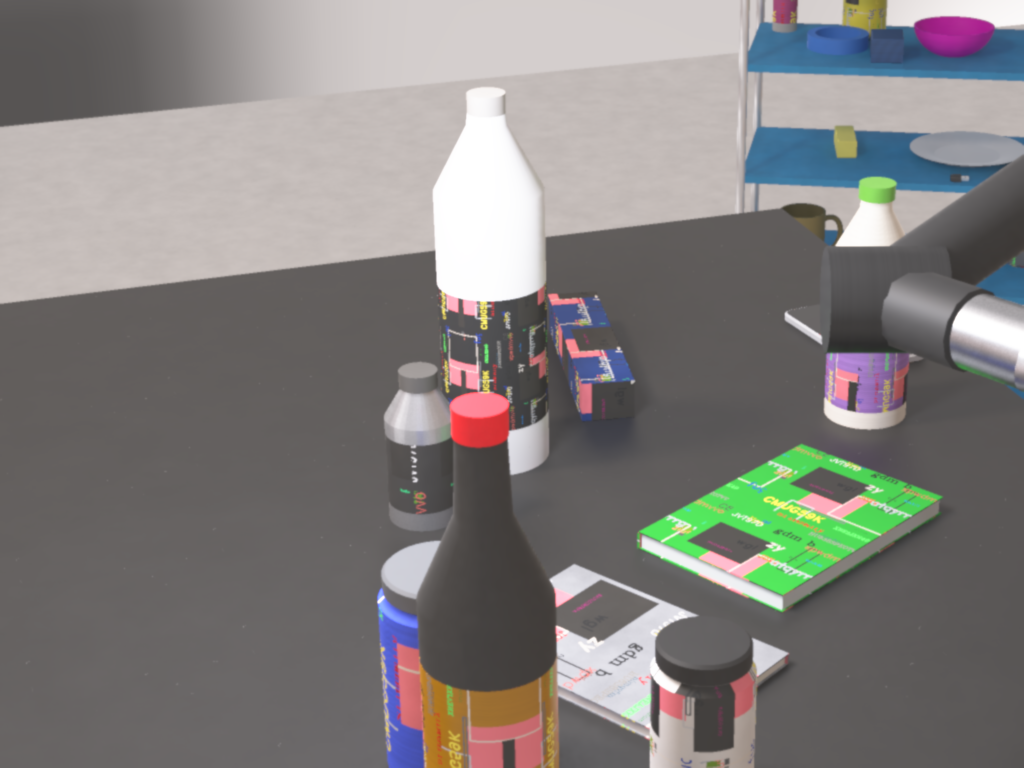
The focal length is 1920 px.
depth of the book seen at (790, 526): 1.5 meters
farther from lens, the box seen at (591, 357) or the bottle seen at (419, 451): the box
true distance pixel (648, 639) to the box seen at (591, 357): 0.4 meters
